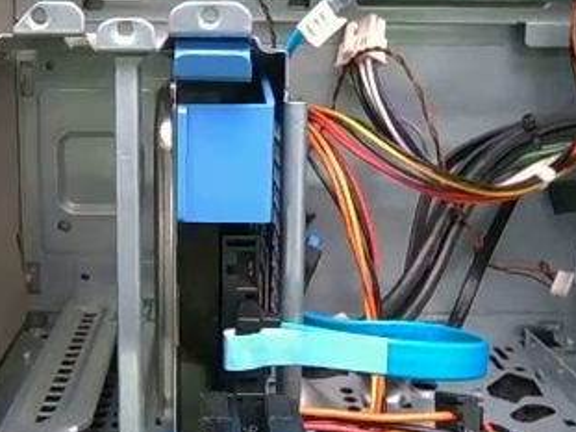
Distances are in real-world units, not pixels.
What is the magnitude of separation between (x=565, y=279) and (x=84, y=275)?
0.208 m

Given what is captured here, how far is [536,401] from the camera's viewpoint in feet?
0.959

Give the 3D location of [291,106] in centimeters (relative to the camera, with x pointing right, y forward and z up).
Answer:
(0.1, 16.7, 2.5)

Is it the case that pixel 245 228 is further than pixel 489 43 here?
No

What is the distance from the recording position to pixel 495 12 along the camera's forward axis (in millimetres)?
307

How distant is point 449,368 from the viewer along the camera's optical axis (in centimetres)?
16.7

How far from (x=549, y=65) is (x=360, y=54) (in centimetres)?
8.6

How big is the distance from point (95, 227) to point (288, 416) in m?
0.192

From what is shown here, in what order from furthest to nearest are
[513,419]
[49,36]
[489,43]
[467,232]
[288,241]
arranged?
1. [467,232]
2. [489,43]
3. [513,419]
4. [288,241]
5. [49,36]

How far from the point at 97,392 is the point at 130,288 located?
0.085 meters

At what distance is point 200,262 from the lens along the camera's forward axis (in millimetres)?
168

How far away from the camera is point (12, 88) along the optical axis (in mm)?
290

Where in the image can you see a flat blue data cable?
(365, 343)

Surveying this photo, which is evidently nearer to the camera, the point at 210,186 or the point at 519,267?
the point at 210,186

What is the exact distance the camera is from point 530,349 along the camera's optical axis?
331 mm

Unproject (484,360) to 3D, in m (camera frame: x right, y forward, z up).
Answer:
(0.044, 0.175, -0.032)

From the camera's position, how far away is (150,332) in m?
0.173

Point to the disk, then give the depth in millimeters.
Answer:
(223, 228), 168 millimeters

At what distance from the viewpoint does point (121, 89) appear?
155 mm
